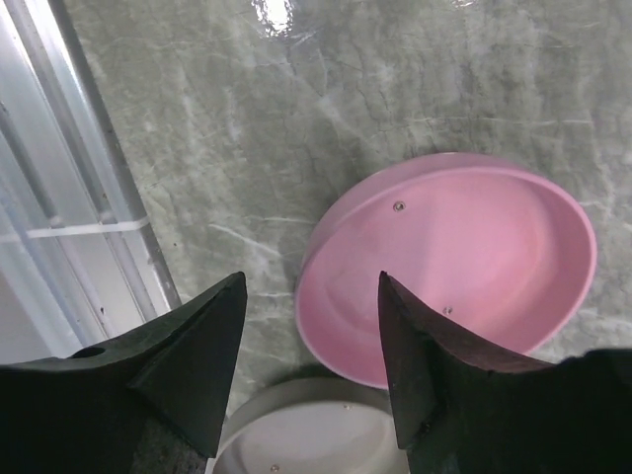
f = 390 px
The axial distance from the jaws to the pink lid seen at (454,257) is 0.019 m.
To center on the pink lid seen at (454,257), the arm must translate right.
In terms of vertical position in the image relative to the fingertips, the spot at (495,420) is further down.
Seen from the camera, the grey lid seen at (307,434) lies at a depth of 0.241 m.
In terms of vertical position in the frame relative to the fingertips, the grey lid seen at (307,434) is further down.
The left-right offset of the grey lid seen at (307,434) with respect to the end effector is 0.004 m left.
